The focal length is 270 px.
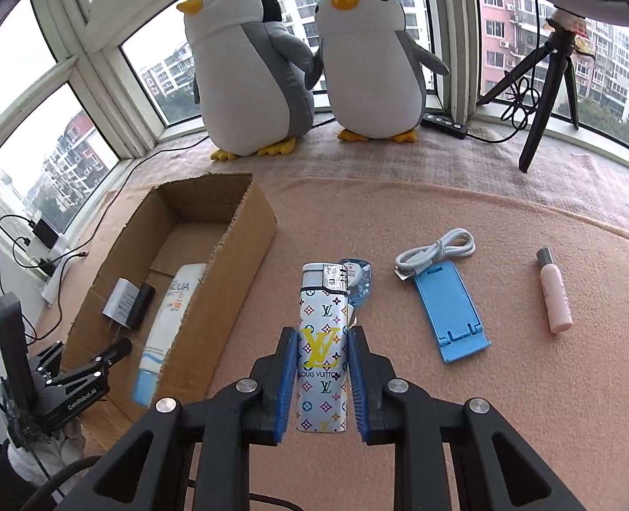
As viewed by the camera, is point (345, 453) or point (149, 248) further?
point (149, 248)

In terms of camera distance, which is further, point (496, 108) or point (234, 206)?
point (496, 108)

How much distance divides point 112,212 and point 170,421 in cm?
56.3

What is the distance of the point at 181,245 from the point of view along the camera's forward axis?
0.963ft

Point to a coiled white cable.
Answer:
[440,248]

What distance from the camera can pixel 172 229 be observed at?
1.035 ft

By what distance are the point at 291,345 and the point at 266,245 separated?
6.15 inches

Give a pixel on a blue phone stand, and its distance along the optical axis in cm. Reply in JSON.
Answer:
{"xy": [450, 311], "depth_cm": 17.4}

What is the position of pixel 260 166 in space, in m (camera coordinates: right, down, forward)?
(-0.076, -0.123, 0.354)

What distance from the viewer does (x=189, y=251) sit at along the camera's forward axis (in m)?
0.283

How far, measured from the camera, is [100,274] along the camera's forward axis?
22.7 cm

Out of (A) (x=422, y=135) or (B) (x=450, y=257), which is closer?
(B) (x=450, y=257)

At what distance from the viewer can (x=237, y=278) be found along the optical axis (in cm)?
21.0

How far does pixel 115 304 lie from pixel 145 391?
119mm

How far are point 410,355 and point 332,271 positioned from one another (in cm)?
9.4

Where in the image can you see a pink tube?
[555, 296]

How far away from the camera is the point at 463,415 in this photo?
61mm

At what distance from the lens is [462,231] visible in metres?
0.201

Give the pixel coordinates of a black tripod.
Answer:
[545, 90]

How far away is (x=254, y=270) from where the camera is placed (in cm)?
23.5

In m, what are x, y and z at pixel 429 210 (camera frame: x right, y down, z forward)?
(0.108, -0.043, 0.236)

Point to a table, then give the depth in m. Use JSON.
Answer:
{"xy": [523, 376], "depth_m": 0.132}

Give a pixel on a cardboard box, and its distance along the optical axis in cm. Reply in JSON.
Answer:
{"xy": [251, 229], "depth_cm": 21.9}
